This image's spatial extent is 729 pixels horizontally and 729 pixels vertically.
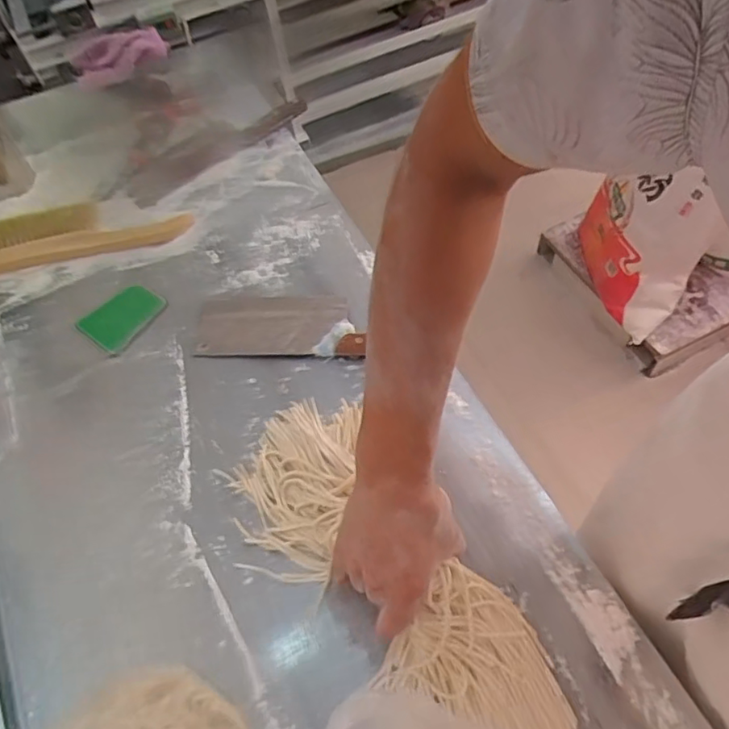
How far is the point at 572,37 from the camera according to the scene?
25.8 cm

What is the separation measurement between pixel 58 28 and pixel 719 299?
1.91 metres

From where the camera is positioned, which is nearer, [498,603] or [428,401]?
[428,401]

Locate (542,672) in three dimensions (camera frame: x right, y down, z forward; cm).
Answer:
(15.3, 26.6, 50.6)

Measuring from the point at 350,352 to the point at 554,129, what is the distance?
0.44m

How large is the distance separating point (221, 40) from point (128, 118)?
87.7 cm

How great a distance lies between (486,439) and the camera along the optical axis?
652 mm

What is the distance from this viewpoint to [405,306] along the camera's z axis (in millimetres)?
414

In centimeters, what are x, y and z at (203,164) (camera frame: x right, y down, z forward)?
(-25.5, -31.8, 92.9)

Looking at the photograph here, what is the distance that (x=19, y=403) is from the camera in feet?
2.30

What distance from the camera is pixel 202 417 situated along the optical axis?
26.60 inches

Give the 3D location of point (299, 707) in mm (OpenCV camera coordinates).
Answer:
(-57, 299, 511)

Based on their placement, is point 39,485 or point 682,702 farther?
point 39,485

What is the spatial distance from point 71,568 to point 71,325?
1.049 feet

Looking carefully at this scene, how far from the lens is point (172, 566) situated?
1.913 feet

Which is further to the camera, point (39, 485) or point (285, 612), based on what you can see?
point (39, 485)

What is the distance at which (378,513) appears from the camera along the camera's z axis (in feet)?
1.55

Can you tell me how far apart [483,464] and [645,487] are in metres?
0.16

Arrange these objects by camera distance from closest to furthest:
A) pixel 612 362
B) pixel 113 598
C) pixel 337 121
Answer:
pixel 113 598, pixel 612 362, pixel 337 121

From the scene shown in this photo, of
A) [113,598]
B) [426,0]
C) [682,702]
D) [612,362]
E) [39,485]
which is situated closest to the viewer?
[682,702]

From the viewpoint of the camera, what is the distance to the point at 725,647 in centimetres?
43.8

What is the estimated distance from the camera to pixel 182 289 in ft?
2.54

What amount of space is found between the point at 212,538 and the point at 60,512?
170mm
